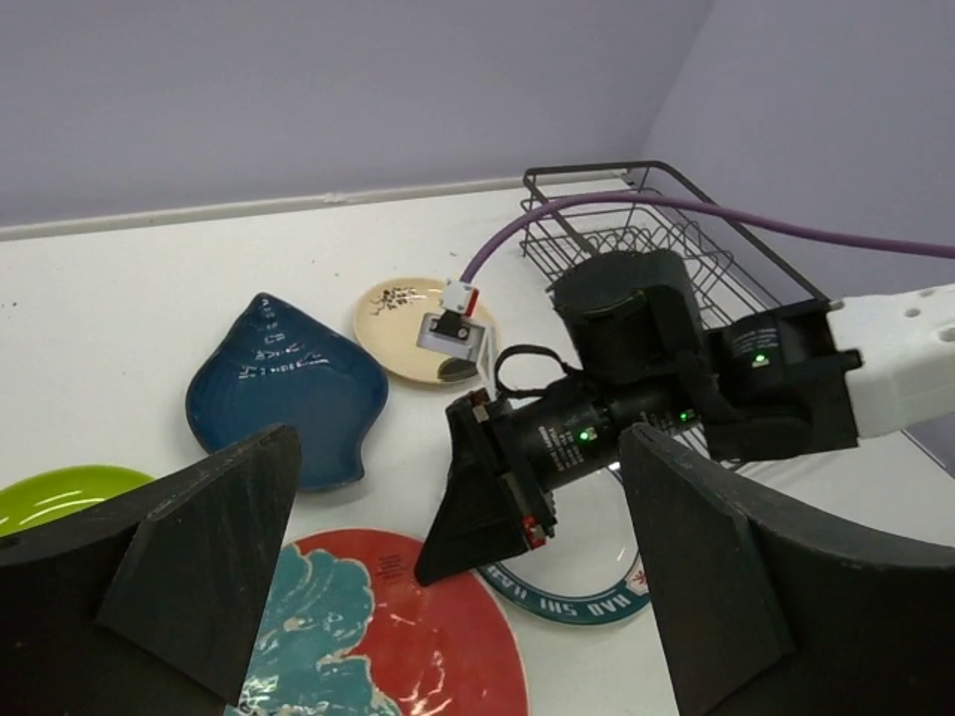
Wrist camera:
### Where, left or right, would the dark teal teardrop plate located at (284, 369) be in a top-bottom flipped copy of the picture?
Left.

### Because of the lime-green plate located at (45, 498), which side of the frame is the safe lane, left or right?
Right.

